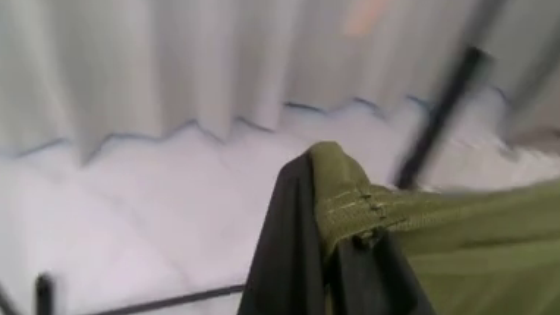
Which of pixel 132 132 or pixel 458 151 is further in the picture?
pixel 132 132

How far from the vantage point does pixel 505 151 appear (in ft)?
3.26

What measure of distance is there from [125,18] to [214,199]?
0.53 m

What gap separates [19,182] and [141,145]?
35.1 centimetres

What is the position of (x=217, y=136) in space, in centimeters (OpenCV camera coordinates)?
(-19.4, -6.3, 150.2)

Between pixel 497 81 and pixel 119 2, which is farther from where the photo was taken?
pixel 497 81

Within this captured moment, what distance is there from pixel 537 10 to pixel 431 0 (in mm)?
463

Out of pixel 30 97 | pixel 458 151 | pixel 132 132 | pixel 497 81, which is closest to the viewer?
pixel 458 151

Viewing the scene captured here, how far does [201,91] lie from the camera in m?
1.41

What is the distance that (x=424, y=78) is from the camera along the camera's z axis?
165.3 cm

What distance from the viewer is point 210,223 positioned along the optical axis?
1303 millimetres

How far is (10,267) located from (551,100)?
167.6 cm

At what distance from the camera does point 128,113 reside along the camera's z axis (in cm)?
139.8

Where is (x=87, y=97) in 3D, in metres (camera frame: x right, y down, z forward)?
(-0.513, -0.160, 1.271)

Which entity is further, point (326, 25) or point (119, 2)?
point (326, 25)

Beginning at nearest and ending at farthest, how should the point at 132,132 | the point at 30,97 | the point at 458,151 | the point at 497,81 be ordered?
1. the point at 458,151
2. the point at 30,97
3. the point at 132,132
4. the point at 497,81

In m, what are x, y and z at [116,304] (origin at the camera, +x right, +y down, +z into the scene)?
(-0.388, 0.349, 1.109)

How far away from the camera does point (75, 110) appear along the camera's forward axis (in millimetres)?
1254

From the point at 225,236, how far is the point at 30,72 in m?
0.65

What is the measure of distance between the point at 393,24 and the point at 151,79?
735 mm

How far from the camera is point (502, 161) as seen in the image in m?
1.01

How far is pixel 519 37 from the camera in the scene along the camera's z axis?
165.1 centimetres

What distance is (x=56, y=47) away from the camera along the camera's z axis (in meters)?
1.12
